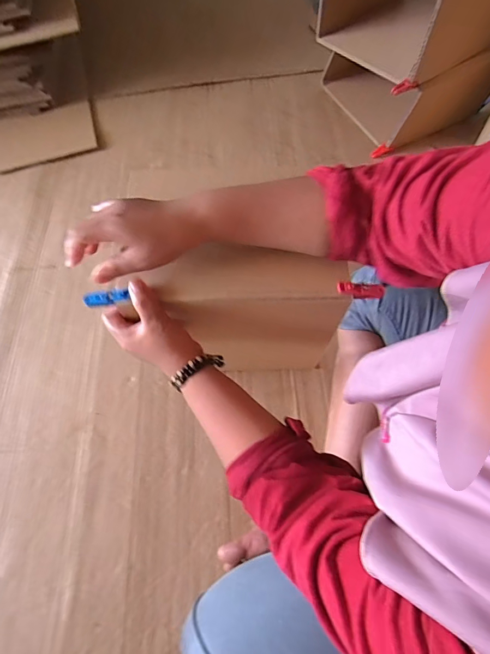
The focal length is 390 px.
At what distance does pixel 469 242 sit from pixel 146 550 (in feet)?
1.854

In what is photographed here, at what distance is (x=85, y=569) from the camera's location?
56.2cm

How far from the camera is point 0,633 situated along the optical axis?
1.708ft

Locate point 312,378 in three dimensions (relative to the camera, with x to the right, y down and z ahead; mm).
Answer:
(118, 90, 687)

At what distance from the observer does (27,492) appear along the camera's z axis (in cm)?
61.1

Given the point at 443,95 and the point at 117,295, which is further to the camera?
the point at 443,95

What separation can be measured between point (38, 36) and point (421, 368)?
105.4 centimetres

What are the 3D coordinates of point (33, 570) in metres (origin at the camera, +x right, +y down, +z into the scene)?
(-0.299, 0.344, 0.558)

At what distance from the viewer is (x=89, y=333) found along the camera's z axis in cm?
73.4

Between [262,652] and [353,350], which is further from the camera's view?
[353,350]

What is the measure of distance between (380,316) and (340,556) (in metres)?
0.376

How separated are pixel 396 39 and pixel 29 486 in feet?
3.712

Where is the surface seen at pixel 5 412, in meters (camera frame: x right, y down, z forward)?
(-0.406, 0.145, 0.668)

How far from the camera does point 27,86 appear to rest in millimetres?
970

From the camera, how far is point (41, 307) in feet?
2.522

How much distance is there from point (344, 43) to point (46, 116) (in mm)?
745

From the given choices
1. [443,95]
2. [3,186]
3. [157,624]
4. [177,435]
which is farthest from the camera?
[3,186]

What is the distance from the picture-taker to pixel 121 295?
0.433 meters

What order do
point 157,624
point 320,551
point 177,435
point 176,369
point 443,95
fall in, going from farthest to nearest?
point 443,95
point 177,435
point 157,624
point 176,369
point 320,551

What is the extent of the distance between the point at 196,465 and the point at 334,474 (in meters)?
0.315

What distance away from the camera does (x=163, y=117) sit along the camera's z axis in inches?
38.61

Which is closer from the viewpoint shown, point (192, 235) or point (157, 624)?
point (192, 235)

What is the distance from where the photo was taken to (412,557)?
0.236 metres
